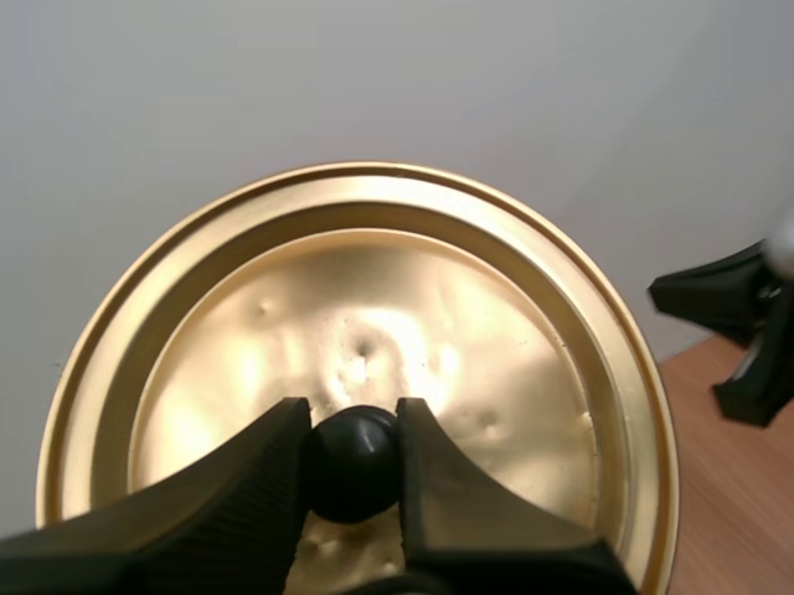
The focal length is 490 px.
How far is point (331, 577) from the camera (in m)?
0.129
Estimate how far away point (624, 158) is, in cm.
44.3
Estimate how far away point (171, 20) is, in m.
0.278
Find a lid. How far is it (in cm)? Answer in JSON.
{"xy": [340, 285], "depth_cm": 15.4}
